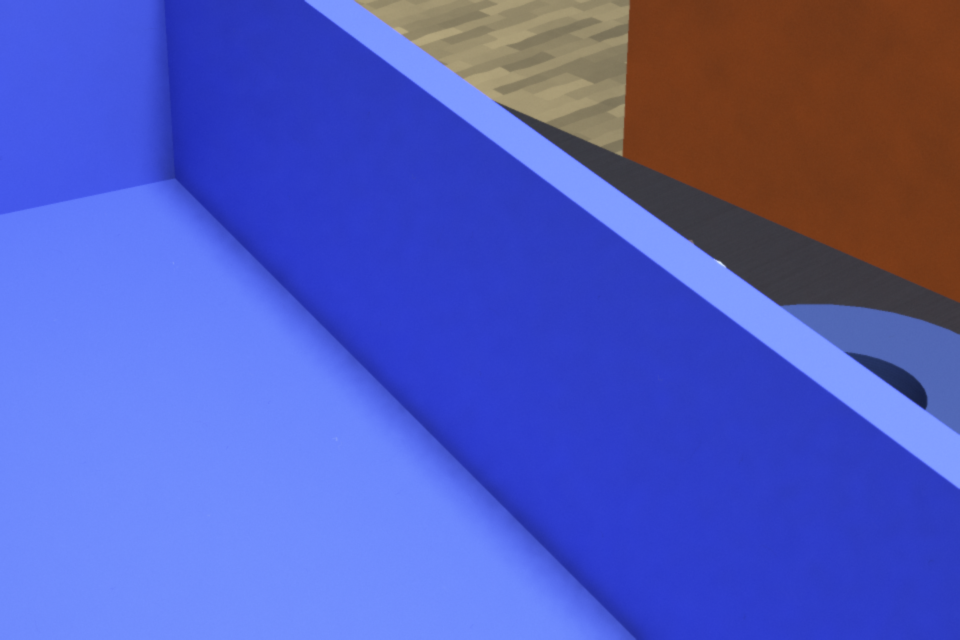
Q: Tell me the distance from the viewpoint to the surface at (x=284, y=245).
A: about 481mm
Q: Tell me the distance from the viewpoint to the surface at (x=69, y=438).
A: about 431mm
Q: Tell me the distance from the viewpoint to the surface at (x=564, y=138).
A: about 567mm
